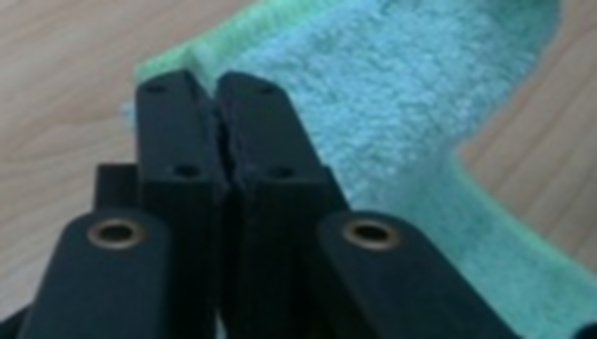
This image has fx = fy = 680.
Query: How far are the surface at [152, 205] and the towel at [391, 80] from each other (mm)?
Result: 61mm
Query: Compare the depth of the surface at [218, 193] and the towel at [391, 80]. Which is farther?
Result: The towel at [391, 80]
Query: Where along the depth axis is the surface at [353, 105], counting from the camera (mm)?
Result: 121mm
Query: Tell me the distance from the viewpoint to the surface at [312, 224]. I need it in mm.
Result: 82mm
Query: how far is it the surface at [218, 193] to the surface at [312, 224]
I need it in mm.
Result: 12mm
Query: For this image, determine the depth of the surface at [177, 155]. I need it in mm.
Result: 85mm
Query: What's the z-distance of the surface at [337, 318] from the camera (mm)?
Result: 69mm
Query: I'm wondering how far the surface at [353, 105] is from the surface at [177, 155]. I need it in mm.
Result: 44mm
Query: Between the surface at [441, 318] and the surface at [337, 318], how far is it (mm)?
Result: 10mm
